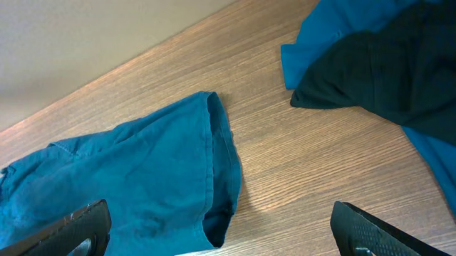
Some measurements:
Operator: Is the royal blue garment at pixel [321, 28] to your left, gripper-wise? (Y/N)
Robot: N
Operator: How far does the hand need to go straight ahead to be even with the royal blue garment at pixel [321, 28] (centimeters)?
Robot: I'd say 32.3cm.
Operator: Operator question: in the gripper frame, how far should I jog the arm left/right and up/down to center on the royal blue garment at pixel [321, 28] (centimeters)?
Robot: The gripper should go 14.9cm right and 6.3cm up.
